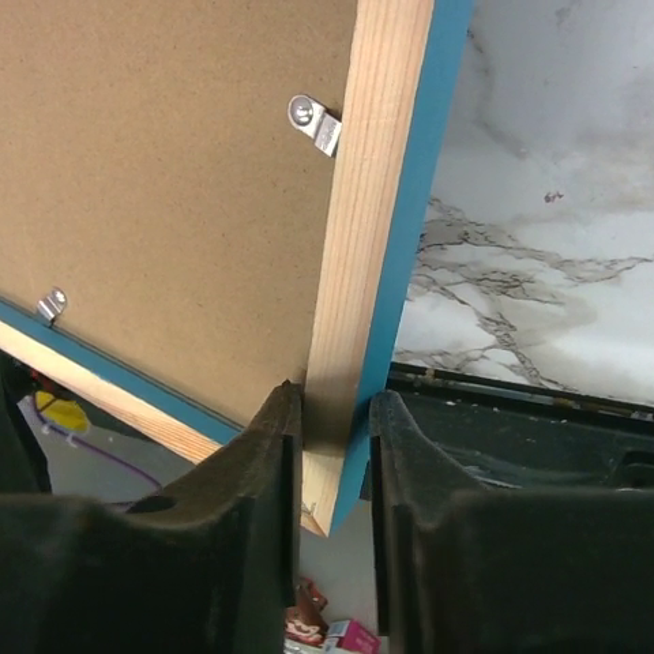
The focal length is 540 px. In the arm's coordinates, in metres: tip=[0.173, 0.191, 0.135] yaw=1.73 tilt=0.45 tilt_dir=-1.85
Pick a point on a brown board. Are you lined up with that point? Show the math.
Brown board: pixel (119, 162)
Going straight down, the gripper lands at: (341, 400)
Offset right in the image ≈ -0.083 m
Offset up in the image ≈ 0.048 m
Image right, in the arm's axes = (cos(yaw), sin(yaw)) = (cos(1.73), sin(1.73)) = (-0.159, 0.987)
Image up, in the arm's axes = (-sin(yaw), cos(yaw)) = (-0.987, -0.159)
Move = offset right × image right + offset up × image up = -0.083 × (-0.159, 0.987) + 0.048 × (-0.987, -0.159) = (-0.034, -0.090) m
Goal = tip + move = (0.173, 0.191) + (-0.034, -0.090) = (0.139, 0.101) m
Distance to move = √((-0.034)² + (-0.090)²) = 0.096 m
Lined up (within 0.02 m)? 0.096 ≥ 0.02, so no
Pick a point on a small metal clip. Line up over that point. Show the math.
Small metal clip: pixel (307, 115)
Going straight down, the gripper lands at: (341, 400)
Offset right in the image ≈ -0.017 m
Offset up in the image ≈ 0.069 m
Image right, in the arm's axes = (cos(yaw), sin(yaw)) = (cos(1.73), sin(1.73)) = (-0.159, 0.987)
Image up, in the arm's axes = (-sin(yaw), cos(yaw)) = (-0.987, -0.159)
Move = offset right × image right + offset up × image up = -0.017 × (-0.159, 0.987) + 0.069 × (-0.987, -0.159) = (-0.065, -0.028) m
Goal = tip + move = (0.173, 0.191) + (-0.065, -0.028) = (0.108, 0.163) m
Distance to move = √((-0.065)² + (-0.028)²) = 0.071 m
Lined up already (within 0.02 m)? 0.071 ≥ 0.02, so no
